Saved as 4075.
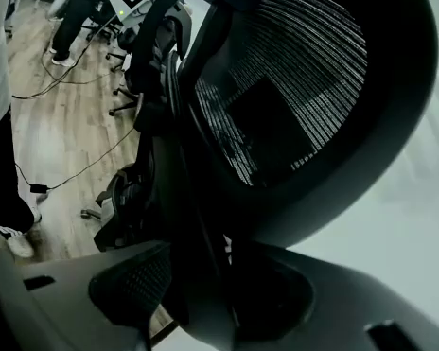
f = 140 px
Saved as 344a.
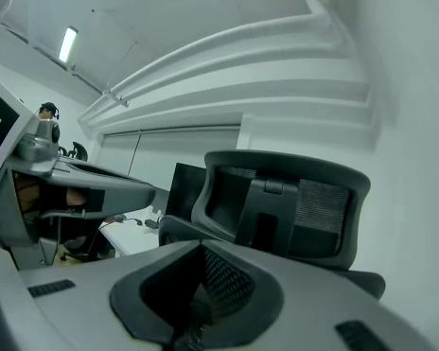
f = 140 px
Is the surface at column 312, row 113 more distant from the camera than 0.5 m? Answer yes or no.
yes
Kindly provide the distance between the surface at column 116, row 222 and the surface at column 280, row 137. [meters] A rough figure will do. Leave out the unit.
1.21
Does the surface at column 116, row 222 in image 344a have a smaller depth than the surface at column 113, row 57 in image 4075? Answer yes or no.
yes
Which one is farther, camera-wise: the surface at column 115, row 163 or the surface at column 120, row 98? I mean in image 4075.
surface at column 120, row 98
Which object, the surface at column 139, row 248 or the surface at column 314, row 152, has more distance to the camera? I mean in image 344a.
surface at column 314, row 152
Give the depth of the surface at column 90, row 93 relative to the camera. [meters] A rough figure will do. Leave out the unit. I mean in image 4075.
0.95
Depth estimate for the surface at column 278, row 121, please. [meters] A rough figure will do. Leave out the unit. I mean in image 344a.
0.96
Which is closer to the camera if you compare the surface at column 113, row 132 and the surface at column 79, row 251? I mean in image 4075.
surface at column 79, row 251
